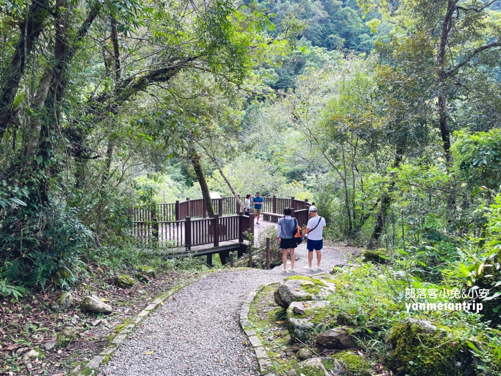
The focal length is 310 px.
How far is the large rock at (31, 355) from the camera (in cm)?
352.7
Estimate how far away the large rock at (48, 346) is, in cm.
375.8
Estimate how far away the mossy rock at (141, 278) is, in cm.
670.7
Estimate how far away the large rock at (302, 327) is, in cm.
356.2
